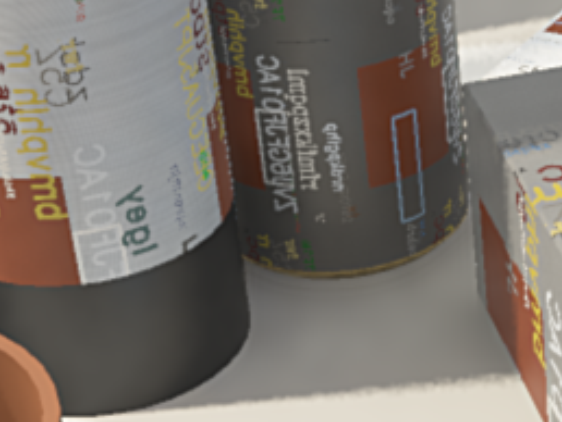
Need depth of the can near (334, 44) from the camera. I need it in inches. Digits only.
=> 21.5
How far would I have to move to get from the point at (497, 272) to the can near (334, 44) in a straight line, in inches? Digits only.
=> 2.9
Say how far the point at (203, 88) is from the point at (194, 31). I need it in inches. Digits only.
=> 0.6
Measure the point at (249, 127) to the point at (42, 296), straight line. I need it in inches. Digits only.
=> 3.1
